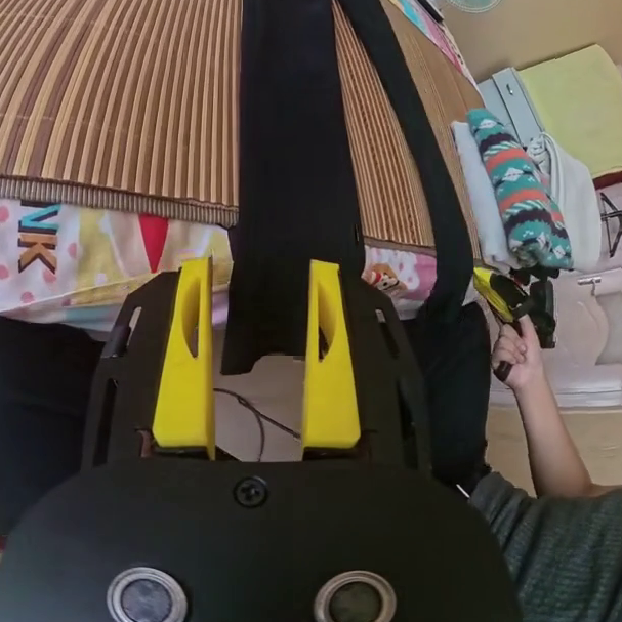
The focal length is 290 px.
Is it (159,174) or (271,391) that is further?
(271,391)

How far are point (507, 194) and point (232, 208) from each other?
68.8 cm

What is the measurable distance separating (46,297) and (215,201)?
0.473 ft

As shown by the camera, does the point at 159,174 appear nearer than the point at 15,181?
No

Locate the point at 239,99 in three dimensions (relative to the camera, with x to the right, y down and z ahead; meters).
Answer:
(-0.063, -0.199, 0.221)

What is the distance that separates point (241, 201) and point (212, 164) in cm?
3.9

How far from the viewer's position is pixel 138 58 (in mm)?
148

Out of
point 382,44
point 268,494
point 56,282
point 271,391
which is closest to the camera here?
point 268,494

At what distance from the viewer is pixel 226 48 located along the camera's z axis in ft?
0.687

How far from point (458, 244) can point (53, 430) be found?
21.98 inches

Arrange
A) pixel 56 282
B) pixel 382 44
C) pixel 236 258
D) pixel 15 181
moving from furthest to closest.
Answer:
pixel 382 44 → pixel 236 258 → pixel 56 282 → pixel 15 181

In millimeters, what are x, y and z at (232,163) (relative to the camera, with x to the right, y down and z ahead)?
(-63, -122, 212)

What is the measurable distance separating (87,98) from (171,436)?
0.737 feet

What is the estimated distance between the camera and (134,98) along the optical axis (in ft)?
0.497

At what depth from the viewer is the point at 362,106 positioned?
0.368 meters

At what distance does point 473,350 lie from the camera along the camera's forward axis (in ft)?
2.025

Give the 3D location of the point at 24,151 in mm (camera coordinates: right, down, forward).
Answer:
(-176, -94, 101)

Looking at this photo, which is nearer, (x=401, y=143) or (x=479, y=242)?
(x=401, y=143)

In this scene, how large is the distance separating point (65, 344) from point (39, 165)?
0.127 m

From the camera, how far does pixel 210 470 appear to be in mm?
52

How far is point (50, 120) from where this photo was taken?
11.0 cm

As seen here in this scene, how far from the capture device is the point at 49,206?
0.398 ft

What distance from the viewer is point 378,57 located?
0.413 metres
